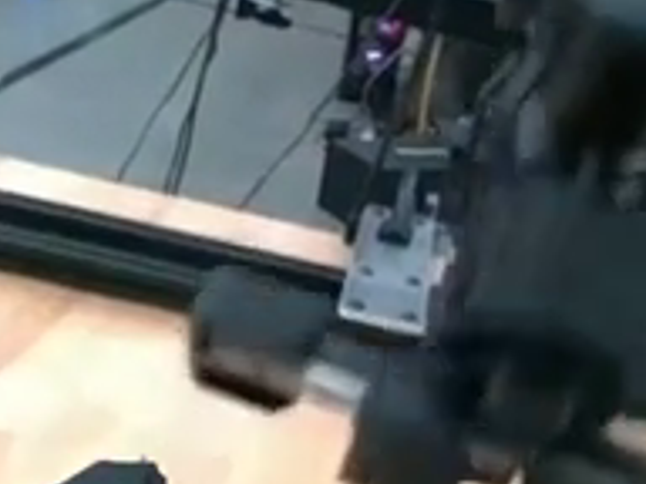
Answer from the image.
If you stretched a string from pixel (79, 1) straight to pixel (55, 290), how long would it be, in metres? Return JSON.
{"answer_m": 4.640}
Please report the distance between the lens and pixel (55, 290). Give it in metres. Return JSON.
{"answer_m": 0.607}
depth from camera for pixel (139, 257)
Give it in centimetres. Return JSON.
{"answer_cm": 63.5}
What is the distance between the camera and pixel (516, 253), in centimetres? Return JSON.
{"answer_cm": 26.5}
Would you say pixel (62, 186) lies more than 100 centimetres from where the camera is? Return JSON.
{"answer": false}
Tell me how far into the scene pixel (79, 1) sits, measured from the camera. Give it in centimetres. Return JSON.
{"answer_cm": 500.9}
